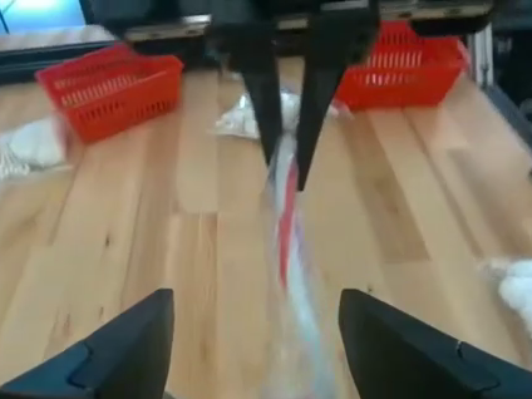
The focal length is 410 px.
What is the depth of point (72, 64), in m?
0.510
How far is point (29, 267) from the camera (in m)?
0.366
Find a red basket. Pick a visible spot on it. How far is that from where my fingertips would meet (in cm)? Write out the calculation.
Where the fingertips would meet: at (264, 300), depth ≈ 11.0 cm
Red basket: at (108, 106), depth ≈ 46.4 cm
Forward = object depth - fingertip depth = 46.4 - 11.0 = 35.4 cm
Right of the fingertips ≈ -14.6 cm
Down from the fingertips ≈ -16.0 cm
Distance = √(forward² + right² + down²) = √(35.4² + (-14.6)² + (-16.0)²) = 41.5 cm
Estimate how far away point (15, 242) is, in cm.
38.7
